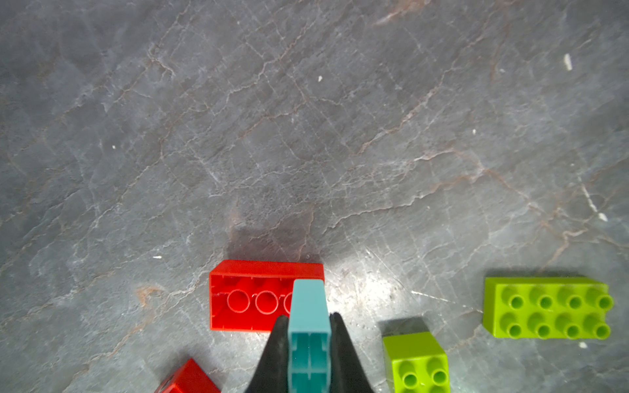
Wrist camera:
farther item, the surface at (48, 337) vs the surface at (402, 358) ... the surface at (48, 337)
shallower of the surface at (416, 377) and the surface at (394, 299) ... the surface at (416, 377)
the surface at (273, 232) camera distance ... 14.2 centimeters
the surface at (169, 196) distance from viewpoint ... 14.2 centimeters
